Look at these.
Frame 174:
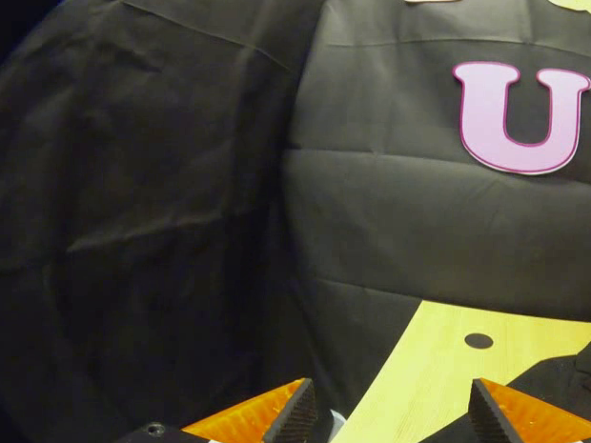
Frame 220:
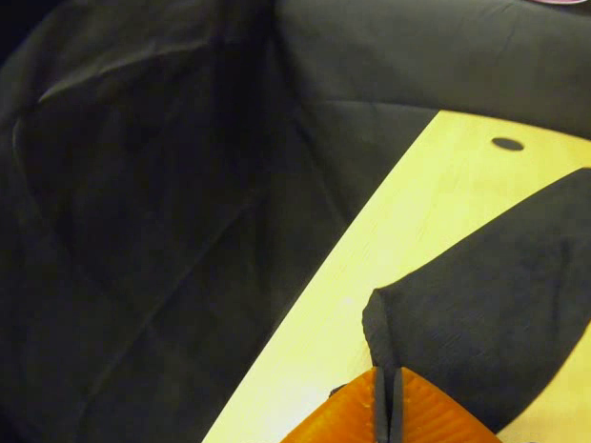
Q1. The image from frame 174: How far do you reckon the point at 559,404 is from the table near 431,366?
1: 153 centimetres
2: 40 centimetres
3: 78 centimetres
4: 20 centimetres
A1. 4

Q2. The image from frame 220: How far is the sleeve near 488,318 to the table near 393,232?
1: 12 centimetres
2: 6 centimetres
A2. 1

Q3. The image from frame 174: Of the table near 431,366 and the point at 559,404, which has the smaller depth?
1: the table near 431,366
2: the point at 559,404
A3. 2

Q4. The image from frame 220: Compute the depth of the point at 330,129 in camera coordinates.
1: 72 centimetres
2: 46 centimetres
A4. 1

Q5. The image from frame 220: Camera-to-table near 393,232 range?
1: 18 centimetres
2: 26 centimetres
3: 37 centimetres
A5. 2

